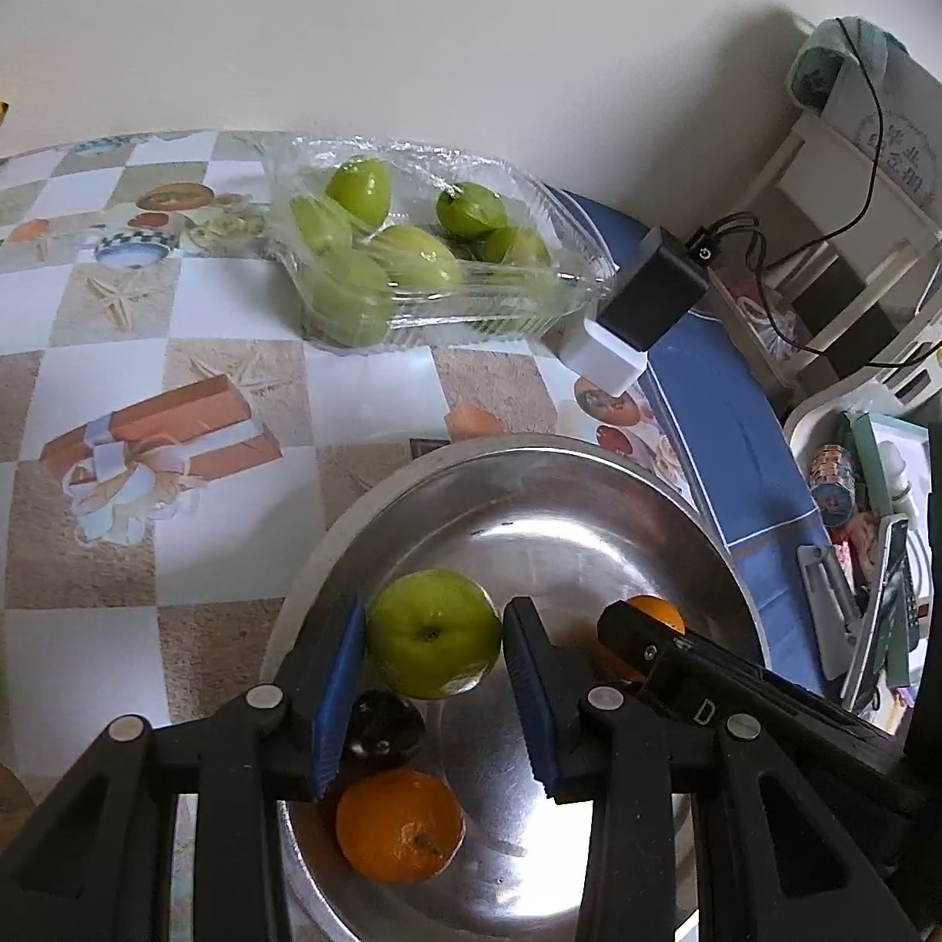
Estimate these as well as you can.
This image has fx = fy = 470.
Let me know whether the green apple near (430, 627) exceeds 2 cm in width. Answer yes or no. yes
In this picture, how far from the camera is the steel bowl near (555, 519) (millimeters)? Somewhere near 207 mm.
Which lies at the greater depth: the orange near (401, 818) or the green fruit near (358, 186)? the green fruit
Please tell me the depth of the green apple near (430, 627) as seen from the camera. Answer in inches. Approximately 4.4 in.
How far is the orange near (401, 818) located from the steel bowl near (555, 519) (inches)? Best guess: 5.5 in.
